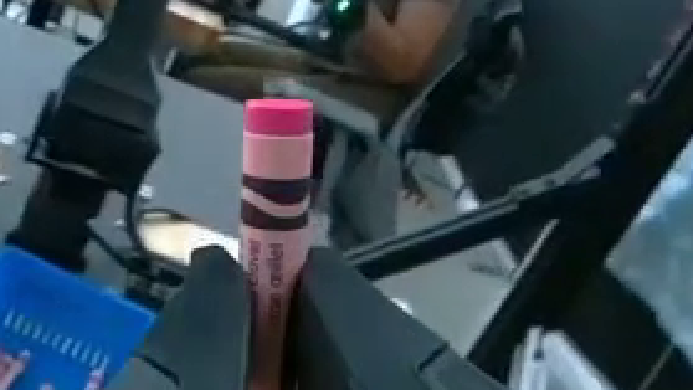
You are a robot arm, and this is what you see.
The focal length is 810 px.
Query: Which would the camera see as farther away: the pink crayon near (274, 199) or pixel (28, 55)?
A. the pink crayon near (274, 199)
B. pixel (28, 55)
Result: B
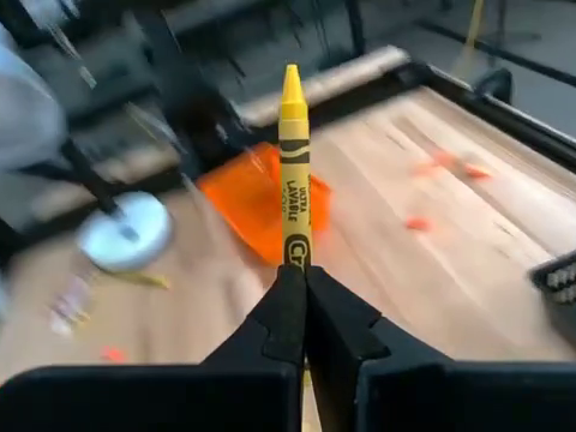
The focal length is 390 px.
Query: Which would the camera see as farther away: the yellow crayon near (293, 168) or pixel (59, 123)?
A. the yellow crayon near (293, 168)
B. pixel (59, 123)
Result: B
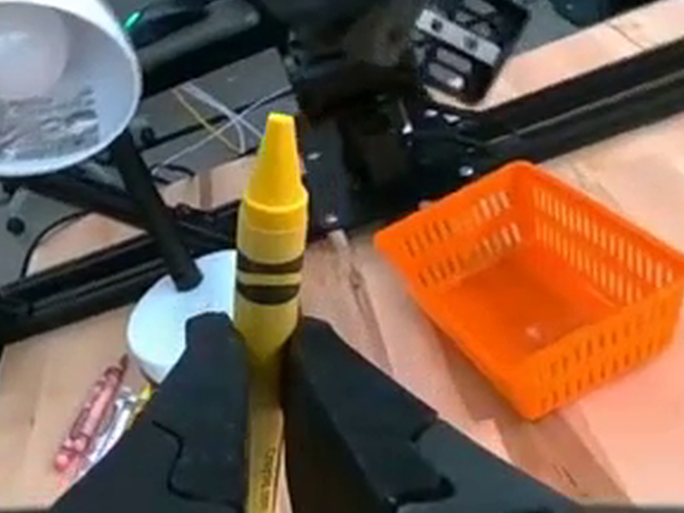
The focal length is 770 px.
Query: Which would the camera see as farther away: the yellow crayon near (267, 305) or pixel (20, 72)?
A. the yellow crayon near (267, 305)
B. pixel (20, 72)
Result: B
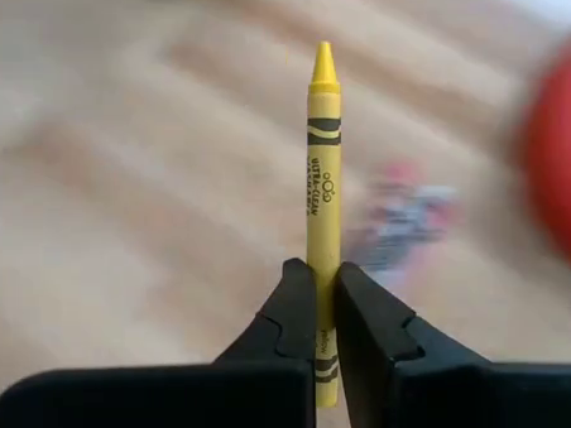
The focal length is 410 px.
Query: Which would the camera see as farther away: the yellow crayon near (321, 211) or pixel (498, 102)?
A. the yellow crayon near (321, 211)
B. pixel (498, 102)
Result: B
